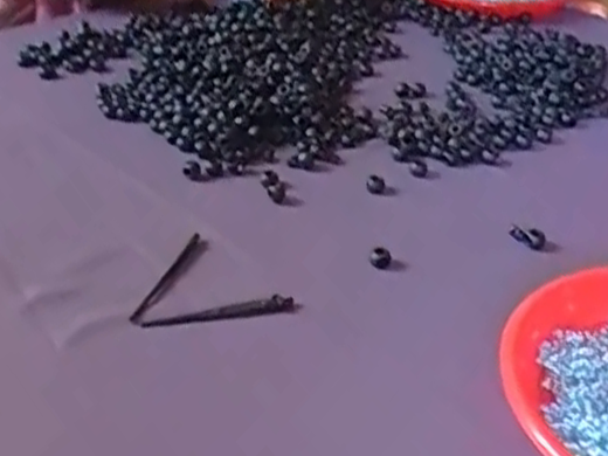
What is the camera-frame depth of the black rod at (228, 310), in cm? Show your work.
Edge pixels: (139, 325), (294, 301)
Physical span across the line of sight ≈ 10.8 cm
Apparent span = √((294 − 139)² + (325 − 301)²) = 157 px
Focal length ≈ 840 px
Depth = focal length × physical span ÷ apparent span = 840 × 10.8 ÷ 157 = 57.8 cm
